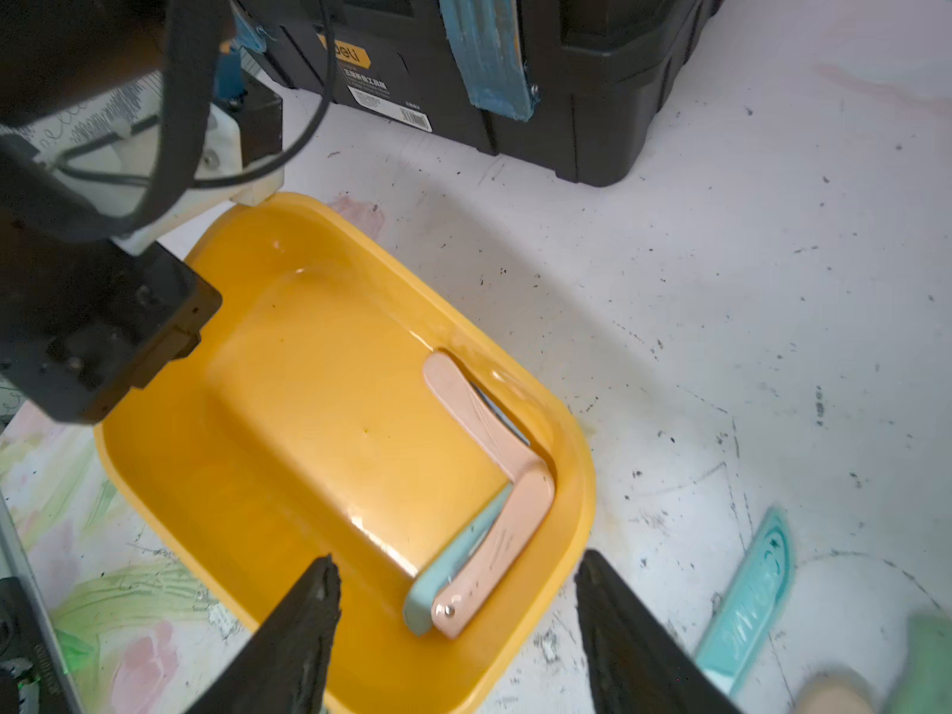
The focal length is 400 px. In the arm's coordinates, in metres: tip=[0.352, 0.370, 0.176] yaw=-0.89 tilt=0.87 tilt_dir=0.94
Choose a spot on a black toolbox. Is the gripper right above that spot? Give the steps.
Black toolbox: at (606, 53)
Where the gripper would land: (525, 546)
Gap right in the picture ≈ 0.060 m
Gap up in the picture ≈ 0.191 m
Picture right, in the arm's axes = (cos(yaw), sin(yaw)) = (cos(-0.89), sin(-0.89)) = (0.629, -0.777)
Picture up, in the arm's axes = (-sin(yaw), cos(yaw)) = (0.777, 0.629)
Move = gap right · picture right + gap up · picture up = 0.060 · (0.629, -0.777) + 0.191 · (0.777, 0.629) = (0.186, 0.074) m
Goal = tip + move = (0.352, 0.370) + (0.186, 0.074) = (0.538, 0.444) m
Distance to move = √(0.186² + 0.074²) = 0.200 m
Lined up (within 0.02 m)? 0.200 ≥ 0.02, so no
